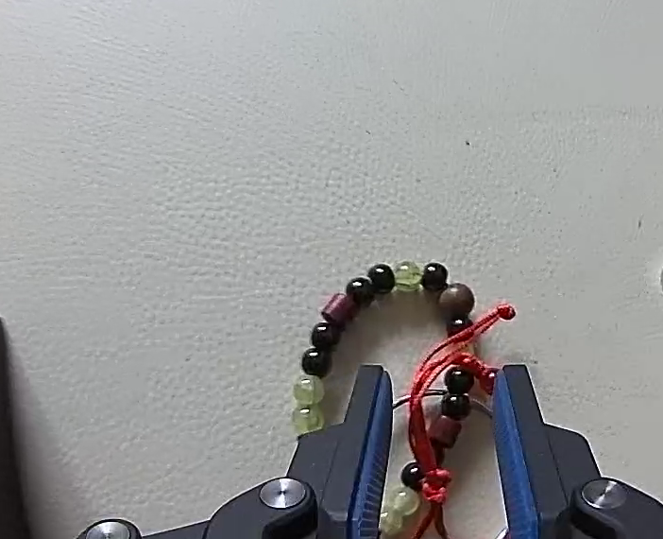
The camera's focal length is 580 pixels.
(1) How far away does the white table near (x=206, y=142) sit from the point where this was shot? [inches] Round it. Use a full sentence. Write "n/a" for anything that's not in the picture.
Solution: The camera's distance to the white table near (x=206, y=142) comes out to 6 inches.
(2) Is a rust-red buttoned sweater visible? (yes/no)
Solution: No
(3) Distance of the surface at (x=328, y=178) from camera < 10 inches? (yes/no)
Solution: Yes
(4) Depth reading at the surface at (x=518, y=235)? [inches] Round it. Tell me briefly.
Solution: The surface at (x=518, y=235) sits 7 inches from the camera.
